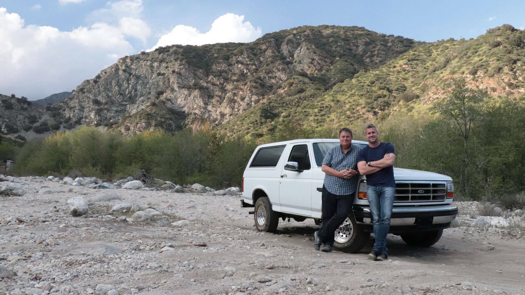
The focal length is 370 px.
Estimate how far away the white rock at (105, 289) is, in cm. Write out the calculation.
Opposite edges: (96, 287), (114, 288)
True span ≈ 21.0 cm
Apparent span = sqrt((114 - 96)^2 + (288 - 287)^2) = 18 px
Distance = focal length * true span / apparent span = 370 * 21.0 / 18 = 431.7 cm
